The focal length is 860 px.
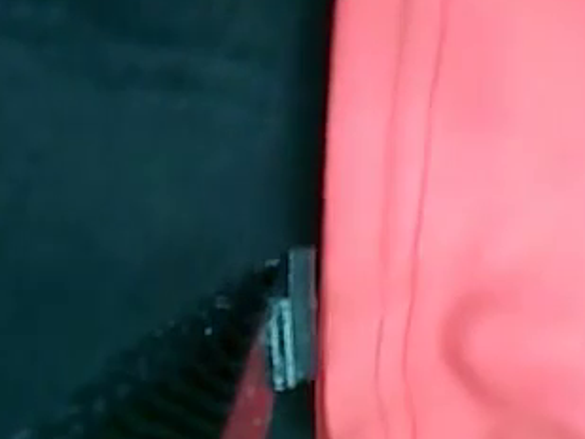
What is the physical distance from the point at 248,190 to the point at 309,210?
0.01 meters

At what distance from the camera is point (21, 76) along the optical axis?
0.15 metres

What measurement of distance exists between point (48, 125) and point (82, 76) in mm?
11

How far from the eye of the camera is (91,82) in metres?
0.15

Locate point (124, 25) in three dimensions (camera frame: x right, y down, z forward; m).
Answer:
(-0.029, -0.033, 0.150)

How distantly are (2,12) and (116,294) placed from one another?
56 mm

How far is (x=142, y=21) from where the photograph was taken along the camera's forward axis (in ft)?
0.49

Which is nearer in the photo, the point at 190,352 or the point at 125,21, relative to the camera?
the point at 190,352

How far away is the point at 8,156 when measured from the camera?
162 millimetres

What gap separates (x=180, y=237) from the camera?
0.17 metres

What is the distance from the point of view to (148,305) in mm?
173

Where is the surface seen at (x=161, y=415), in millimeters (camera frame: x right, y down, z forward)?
(-14, 21, 98)

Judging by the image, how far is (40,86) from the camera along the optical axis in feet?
0.51

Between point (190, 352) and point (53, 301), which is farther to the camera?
point (53, 301)

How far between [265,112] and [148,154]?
0.075 ft

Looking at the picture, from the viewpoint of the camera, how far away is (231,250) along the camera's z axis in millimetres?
167

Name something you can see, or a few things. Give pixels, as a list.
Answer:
- red shirt (553, 93)
